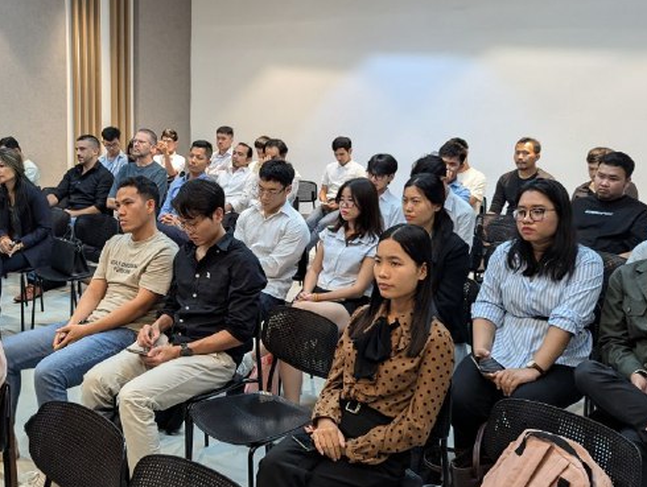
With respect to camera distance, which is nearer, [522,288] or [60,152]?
[522,288]

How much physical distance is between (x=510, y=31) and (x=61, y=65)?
5.44 meters

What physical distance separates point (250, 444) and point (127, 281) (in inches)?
41.8

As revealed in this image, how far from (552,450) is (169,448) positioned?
2002mm

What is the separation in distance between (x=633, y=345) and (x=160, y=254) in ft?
6.37

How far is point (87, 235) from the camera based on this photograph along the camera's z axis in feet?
18.1

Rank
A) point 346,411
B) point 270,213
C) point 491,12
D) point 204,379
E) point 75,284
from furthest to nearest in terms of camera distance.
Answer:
point 491,12, point 75,284, point 270,213, point 204,379, point 346,411

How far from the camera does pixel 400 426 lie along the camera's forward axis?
218cm

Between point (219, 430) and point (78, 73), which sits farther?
point (78, 73)

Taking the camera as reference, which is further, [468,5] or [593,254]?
[468,5]

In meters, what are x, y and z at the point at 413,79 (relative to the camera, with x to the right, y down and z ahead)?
(1.07, -1.96, 8.58)

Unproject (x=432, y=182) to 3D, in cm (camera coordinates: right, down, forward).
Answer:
(49, -28, 331)

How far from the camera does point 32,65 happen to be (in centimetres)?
838

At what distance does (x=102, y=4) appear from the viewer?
9159 mm

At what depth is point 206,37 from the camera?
10.1m

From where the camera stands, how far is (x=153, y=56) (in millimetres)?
9950

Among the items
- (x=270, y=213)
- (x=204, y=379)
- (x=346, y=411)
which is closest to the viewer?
(x=346, y=411)

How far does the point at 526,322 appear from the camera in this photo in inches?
117

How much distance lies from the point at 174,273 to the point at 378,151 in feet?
19.9

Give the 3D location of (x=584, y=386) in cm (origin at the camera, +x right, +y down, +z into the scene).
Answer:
(92, 50, 269)

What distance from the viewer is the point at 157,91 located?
1004 centimetres

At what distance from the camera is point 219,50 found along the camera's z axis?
10.1 meters

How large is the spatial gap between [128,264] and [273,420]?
102 cm
